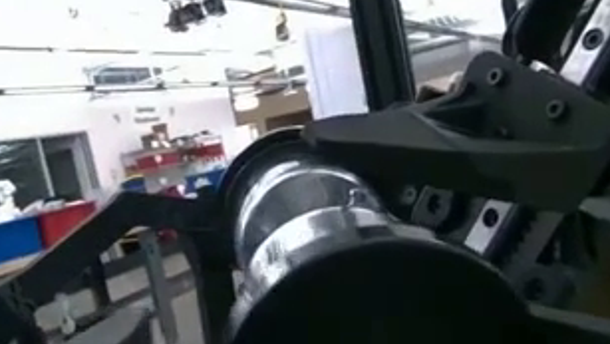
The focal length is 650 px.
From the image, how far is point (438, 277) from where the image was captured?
3.48 inches

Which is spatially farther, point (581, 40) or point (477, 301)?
point (581, 40)

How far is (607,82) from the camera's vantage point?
0.641 feet

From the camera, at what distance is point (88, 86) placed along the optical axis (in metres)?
5.396

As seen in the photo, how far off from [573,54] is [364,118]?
0.076 metres

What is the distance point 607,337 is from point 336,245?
3.6 cm

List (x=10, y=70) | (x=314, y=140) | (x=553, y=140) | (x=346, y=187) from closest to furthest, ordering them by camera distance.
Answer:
(x=346, y=187)
(x=314, y=140)
(x=553, y=140)
(x=10, y=70)

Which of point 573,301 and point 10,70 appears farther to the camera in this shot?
point 10,70

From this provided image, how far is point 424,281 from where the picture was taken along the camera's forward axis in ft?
0.289

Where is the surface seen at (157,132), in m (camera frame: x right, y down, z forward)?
(-1.250, -0.330, 5.468)

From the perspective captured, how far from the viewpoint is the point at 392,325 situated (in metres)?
0.088

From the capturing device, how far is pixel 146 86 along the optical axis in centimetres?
550.8

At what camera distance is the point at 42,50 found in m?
5.326

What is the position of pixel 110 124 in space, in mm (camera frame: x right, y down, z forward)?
(-1636, -394, 5394)

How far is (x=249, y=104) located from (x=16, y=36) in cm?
196.0

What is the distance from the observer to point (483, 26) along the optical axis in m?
4.959

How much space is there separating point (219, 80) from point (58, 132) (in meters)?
1.419

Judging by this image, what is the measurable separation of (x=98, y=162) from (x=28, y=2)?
1.393m

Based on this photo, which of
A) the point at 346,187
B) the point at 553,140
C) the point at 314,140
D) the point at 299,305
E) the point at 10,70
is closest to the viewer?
the point at 299,305

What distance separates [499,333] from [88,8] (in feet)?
19.037

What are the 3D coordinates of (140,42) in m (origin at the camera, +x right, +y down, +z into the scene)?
(-1.408, -1.089, 5.536)

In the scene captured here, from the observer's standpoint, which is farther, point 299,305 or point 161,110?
point 161,110

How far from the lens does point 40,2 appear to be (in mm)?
5299
